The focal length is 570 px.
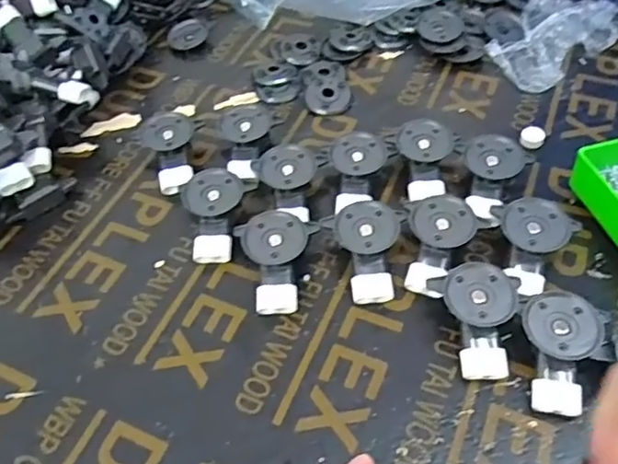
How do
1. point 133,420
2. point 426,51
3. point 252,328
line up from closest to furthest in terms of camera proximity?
point 133,420 → point 252,328 → point 426,51

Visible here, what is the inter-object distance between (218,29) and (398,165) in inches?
10.32

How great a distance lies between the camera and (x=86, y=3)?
56.4 cm

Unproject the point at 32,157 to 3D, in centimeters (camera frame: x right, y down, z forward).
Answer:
(-21.3, -5.7, 44.0)

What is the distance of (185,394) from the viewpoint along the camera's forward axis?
347mm

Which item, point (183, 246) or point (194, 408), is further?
point (183, 246)

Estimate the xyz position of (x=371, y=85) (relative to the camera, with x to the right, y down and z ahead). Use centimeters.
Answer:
(5.7, -13.2, 51.6)

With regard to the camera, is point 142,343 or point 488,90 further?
point 488,90

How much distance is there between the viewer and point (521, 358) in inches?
13.50

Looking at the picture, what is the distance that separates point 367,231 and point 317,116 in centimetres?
15.9

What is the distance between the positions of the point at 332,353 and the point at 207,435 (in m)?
0.09

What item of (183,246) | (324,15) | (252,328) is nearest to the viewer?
(252,328)

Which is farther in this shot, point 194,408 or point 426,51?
point 426,51

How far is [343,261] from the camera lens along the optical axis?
401mm

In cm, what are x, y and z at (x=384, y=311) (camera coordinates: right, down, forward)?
(5.0, 5.2, 37.4)

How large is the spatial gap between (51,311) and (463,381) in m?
0.27

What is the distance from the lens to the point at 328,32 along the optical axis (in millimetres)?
559

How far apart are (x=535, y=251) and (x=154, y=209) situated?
0.913 ft

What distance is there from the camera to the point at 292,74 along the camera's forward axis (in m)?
0.53

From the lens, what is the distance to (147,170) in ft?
1.56

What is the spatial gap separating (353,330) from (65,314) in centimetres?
19.5

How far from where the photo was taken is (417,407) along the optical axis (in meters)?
0.33

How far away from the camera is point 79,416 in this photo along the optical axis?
343 mm
